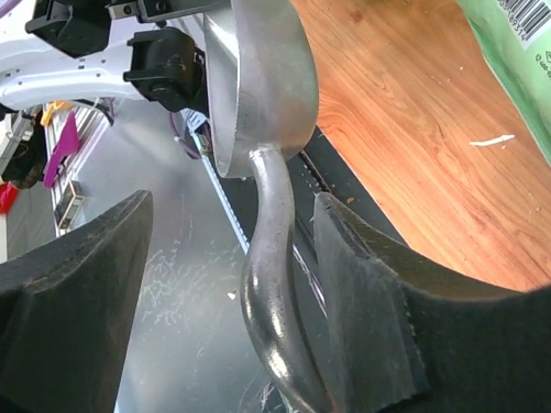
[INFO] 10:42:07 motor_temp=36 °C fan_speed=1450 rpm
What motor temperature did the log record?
The log recorded a motor temperature of 36 °C.
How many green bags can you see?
Just one
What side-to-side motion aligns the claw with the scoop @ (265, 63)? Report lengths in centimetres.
1.2 right
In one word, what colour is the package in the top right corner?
Green
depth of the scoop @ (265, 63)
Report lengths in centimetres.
16.1
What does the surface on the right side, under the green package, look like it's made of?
It looks like it's made of wood.
